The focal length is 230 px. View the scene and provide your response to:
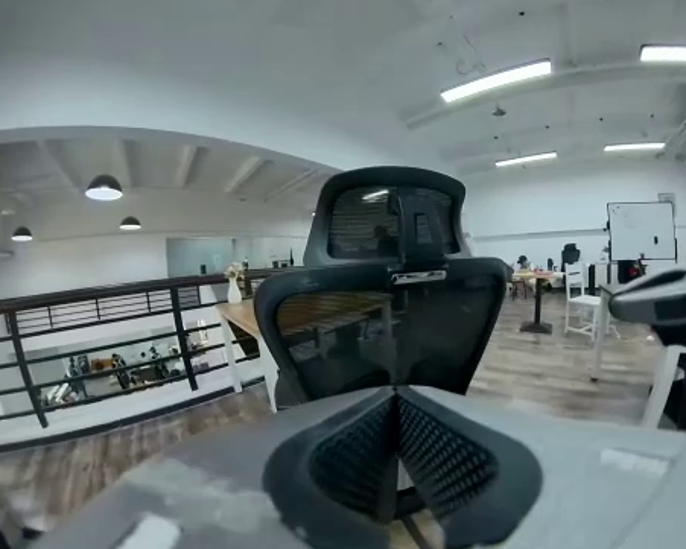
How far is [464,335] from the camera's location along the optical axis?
44.9cm

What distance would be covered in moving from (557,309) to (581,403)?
8.965 ft

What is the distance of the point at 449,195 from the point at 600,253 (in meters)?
5.682

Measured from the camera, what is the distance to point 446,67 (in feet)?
6.759

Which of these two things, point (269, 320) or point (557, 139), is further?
point (557, 139)

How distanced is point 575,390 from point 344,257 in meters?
2.013

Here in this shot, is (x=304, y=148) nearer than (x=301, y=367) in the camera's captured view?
No

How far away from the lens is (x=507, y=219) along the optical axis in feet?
14.094

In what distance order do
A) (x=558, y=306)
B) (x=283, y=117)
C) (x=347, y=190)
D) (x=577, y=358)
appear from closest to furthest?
1. (x=347, y=190)
2. (x=577, y=358)
3. (x=283, y=117)
4. (x=558, y=306)

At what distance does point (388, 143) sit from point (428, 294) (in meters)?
3.576

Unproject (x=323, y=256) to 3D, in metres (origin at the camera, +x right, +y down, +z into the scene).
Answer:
(-0.034, -0.031, 0.393)

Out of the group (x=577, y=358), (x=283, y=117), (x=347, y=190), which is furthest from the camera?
(x=283, y=117)

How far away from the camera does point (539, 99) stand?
2139 millimetres

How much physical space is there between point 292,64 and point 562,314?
502.9cm

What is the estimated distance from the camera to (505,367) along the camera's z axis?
167.1cm

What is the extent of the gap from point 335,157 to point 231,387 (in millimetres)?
2642

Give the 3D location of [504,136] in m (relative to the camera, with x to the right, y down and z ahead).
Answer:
(3.032, -2.747, 3.344)

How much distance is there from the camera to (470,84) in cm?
167.3

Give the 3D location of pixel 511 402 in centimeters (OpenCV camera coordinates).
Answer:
(112.0, 90.6, 119.5)

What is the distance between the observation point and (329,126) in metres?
2.517

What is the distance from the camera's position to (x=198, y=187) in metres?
5.217

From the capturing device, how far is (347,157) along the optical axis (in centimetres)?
273.7

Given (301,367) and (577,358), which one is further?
(577,358)
